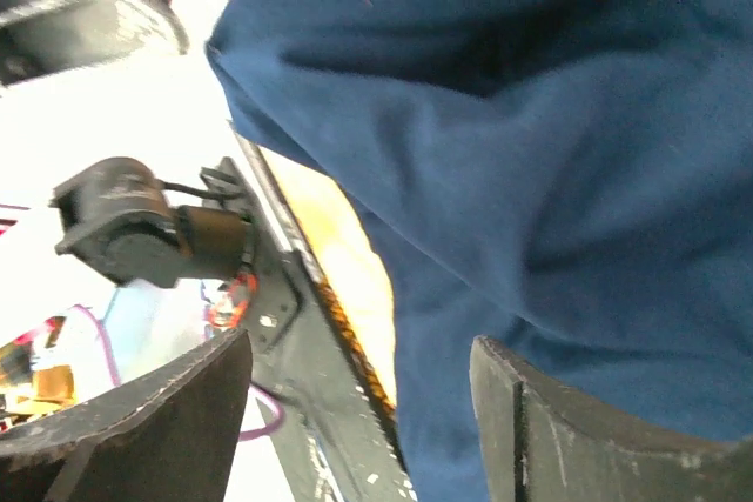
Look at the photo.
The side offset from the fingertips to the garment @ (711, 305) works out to 0.137 meters right.
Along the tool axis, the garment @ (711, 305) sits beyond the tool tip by 0.038 meters.
